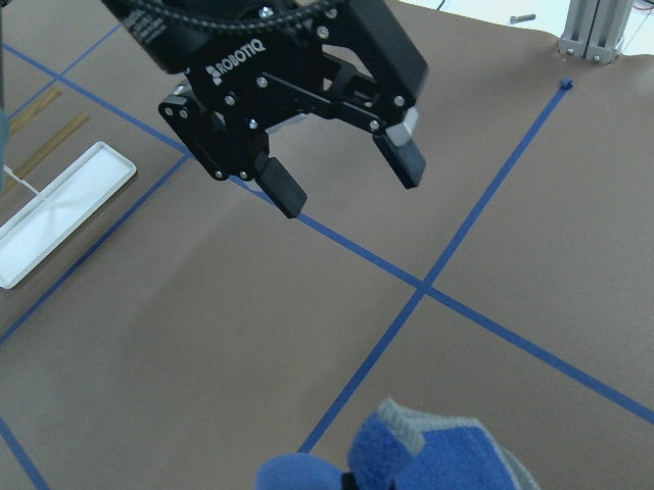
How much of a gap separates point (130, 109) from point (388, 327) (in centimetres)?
57.2

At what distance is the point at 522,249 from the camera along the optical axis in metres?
0.494

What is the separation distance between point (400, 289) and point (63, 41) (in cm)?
87.6

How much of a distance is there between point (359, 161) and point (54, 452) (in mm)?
478

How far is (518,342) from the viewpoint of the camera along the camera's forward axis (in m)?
0.448

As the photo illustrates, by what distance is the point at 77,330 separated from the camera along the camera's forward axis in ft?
1.888

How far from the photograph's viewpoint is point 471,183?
1.803 feet

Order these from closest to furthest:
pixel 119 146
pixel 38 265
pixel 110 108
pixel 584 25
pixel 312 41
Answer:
pixel 312 41 → pixel 584 25 → pixel 38 265 → pixel 119 146 → pixel 110 108

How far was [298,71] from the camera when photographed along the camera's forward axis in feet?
0.824

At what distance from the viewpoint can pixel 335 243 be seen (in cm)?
55.2

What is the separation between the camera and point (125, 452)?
0.484 metres

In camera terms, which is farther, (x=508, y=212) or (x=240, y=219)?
(x=240, y=219)

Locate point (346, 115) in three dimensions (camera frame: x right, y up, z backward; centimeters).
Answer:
(1.0, 7.0, -25.7)

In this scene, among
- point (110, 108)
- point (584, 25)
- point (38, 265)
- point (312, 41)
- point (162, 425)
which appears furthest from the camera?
point (110, 108)

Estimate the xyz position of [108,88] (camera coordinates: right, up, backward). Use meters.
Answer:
(-0.381, 0.270, -0.820)

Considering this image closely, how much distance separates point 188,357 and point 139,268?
0.151 m

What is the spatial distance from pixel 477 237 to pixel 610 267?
12.9cm

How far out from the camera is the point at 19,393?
0.549 m

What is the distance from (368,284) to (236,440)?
0.207 meters

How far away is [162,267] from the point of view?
594 millimetres

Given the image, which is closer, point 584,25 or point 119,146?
point 584,25

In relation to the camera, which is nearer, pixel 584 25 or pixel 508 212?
pixel 508 212

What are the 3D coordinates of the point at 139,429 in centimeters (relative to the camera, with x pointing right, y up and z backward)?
(-19.7, -19.4, -49.3)
